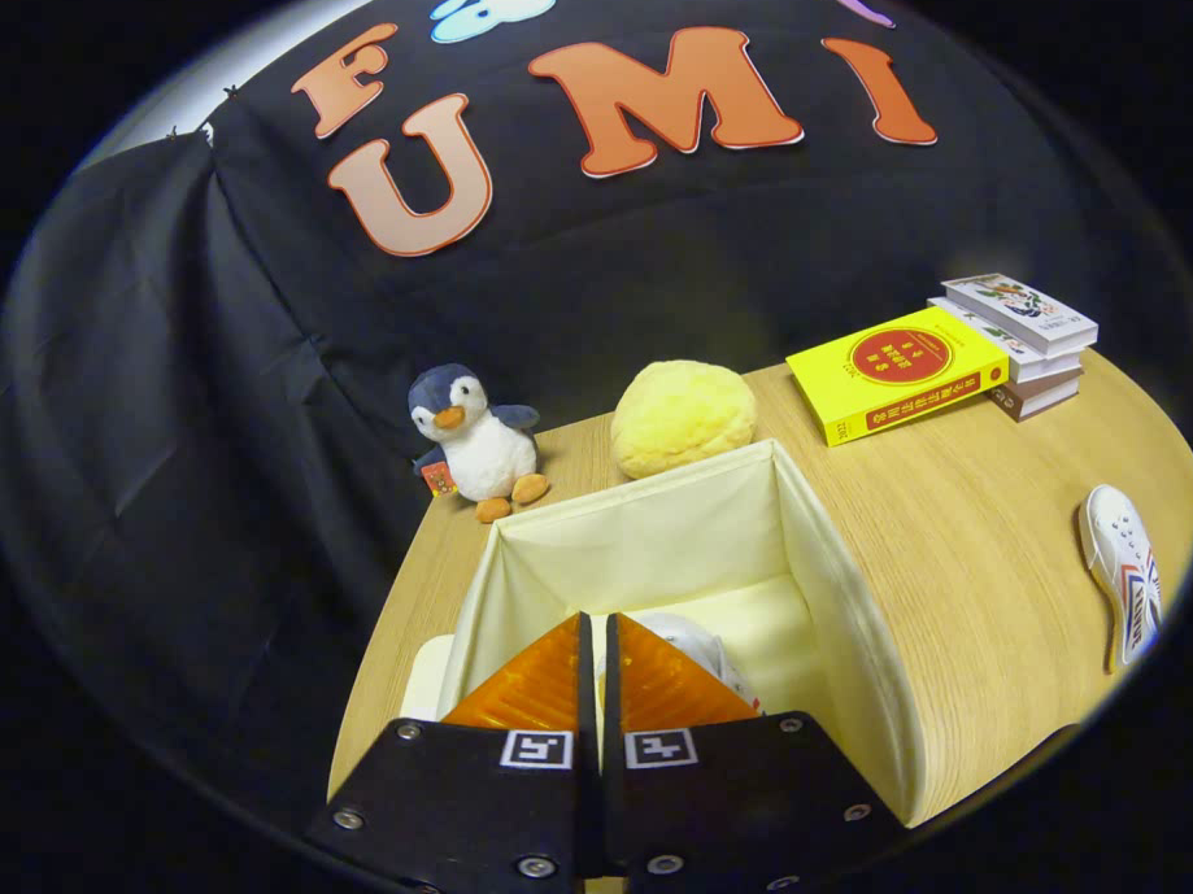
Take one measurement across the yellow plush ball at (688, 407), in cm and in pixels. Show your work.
Real size ≈ 15.4 cm
Edge pixels: (611, 432), (748, 388)
Size in pixels = √((748 − 611)² + (432 − 388)²) = 144 px
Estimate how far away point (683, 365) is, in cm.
45.1
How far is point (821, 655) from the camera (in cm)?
23.1
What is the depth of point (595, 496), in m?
0.282
